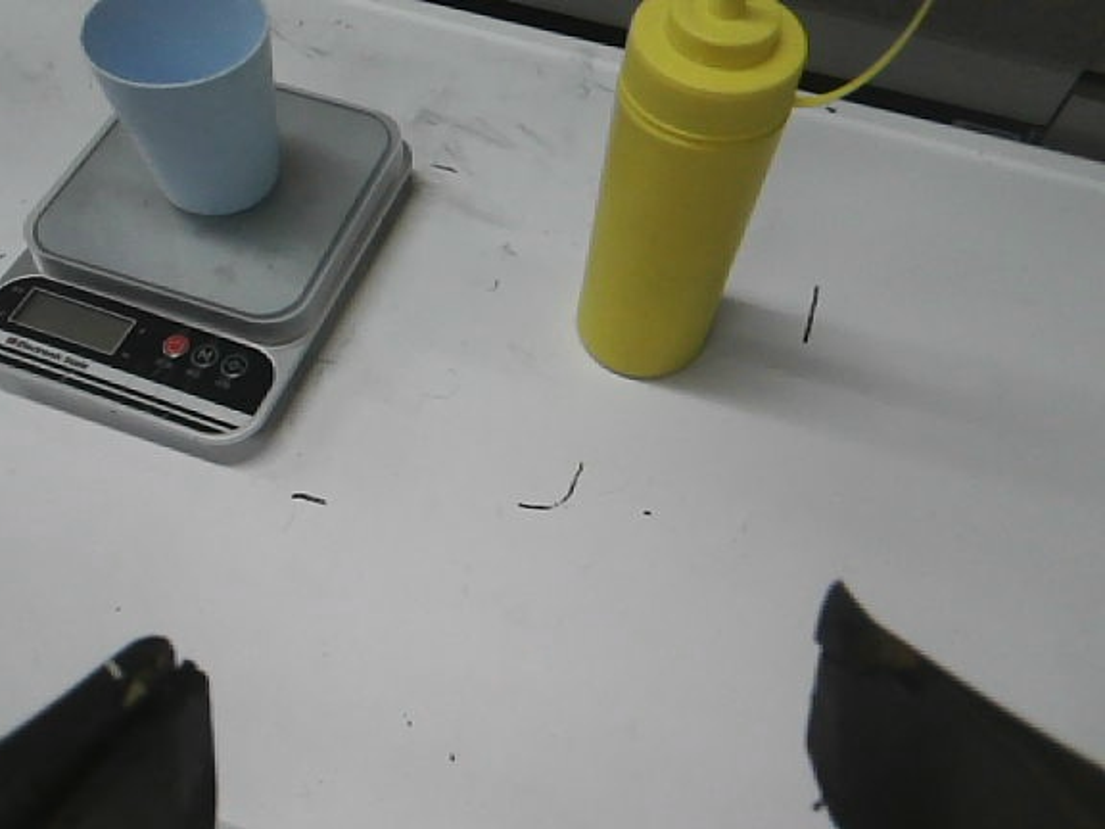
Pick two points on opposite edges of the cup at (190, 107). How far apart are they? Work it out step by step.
True size ≈ 6.5 cm
Edge pixels: (114, 107), (275, 107)
Apparent size = 275 − 114 = 161 px
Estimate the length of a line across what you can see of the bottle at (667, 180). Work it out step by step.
True size ≈ 5.9 cm
Edge pixels: (602, 167), (754, 199)
Apparent size = √((754 − 602)² + (199 − 167)²) = 155 px
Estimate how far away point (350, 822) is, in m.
0.346
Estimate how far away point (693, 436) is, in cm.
43.8
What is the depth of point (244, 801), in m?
0.349
